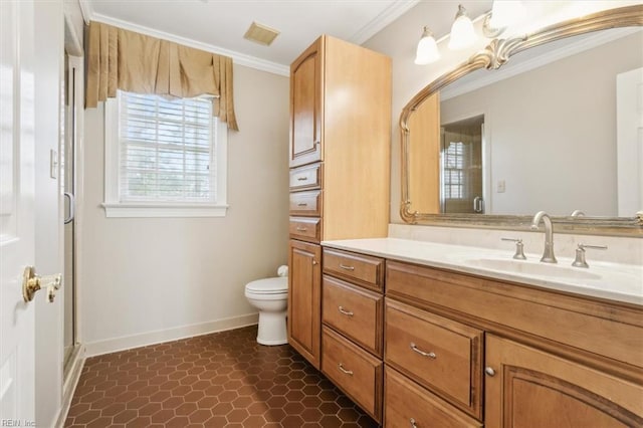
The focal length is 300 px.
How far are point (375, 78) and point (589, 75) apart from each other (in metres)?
1.17

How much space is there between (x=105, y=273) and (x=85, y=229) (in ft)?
1.17

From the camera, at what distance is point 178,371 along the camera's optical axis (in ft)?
6.61

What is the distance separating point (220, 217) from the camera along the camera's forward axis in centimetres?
269

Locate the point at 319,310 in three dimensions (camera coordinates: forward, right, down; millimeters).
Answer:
(1845, -9, 596)

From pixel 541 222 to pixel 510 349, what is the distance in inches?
27.6

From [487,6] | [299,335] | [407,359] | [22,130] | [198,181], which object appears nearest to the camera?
[22,130]

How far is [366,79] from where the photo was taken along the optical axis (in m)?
2.05

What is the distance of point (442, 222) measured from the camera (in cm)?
184

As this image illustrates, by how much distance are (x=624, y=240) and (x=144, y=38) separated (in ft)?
10.3

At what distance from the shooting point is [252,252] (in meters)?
2.85

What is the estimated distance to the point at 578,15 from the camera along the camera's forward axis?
4.23 ft

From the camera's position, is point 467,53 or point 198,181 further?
point 198,181

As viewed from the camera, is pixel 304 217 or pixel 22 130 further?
pixel 304 217

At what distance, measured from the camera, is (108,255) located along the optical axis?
7.45ft

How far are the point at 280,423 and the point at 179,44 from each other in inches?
109

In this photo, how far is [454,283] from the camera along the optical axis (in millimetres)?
1085

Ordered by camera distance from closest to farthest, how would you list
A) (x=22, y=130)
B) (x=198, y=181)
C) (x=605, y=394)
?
(x=22, y=130) → (x=605, y=394) → (x=198, y=181)

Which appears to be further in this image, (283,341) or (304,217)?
(283,341)

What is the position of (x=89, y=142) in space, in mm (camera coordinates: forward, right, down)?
(2203, -1699, -527)

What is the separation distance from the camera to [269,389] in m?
1.81

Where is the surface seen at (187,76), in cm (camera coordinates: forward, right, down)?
(246, -110, -112)

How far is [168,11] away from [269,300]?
2.24 meters
